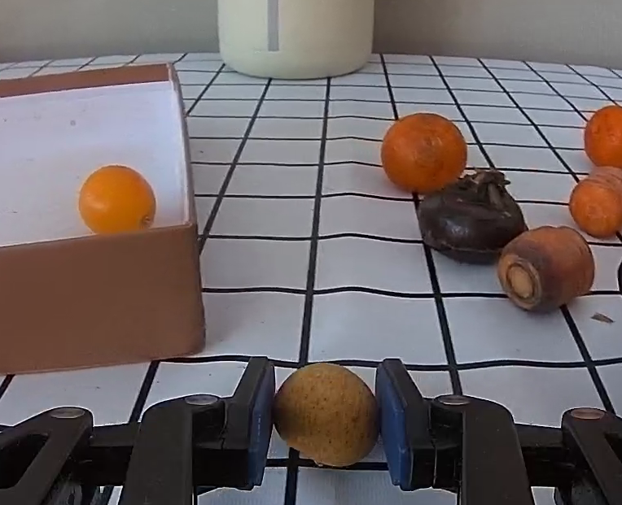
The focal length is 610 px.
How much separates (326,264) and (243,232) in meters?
0.04

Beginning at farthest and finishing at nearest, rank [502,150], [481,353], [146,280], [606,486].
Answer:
[502,150], [481,353], [146,280], [606,486]

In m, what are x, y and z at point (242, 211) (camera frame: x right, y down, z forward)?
(-0.032, -0.019, 0.281)

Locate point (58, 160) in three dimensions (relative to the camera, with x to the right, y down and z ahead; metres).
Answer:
(-0.145, -0.052, 0.327)

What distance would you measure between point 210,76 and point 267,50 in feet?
0.19

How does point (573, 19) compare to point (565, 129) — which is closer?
point (565, 129)

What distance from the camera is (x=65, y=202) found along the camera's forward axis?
0.925 feet

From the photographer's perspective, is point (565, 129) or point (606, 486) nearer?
point (606, 486)

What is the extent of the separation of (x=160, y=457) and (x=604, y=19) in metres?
0.64

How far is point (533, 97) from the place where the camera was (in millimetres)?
450

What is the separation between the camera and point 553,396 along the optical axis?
17.4cm

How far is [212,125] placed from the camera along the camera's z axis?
15.20 inches

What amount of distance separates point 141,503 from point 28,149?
1.039 ft

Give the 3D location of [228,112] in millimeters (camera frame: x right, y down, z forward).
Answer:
(-57, -95, 408)

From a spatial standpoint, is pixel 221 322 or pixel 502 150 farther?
pixel 502 150

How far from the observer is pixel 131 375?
7.25 inches

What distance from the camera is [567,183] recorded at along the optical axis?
0.31m

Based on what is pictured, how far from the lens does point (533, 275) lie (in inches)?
7.83

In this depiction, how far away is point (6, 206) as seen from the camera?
0.28m

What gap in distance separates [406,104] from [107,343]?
306 millimetres

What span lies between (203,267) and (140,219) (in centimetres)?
3.4

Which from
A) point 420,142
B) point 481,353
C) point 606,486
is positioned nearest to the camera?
point 606,486

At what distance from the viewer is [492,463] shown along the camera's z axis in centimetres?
8.1
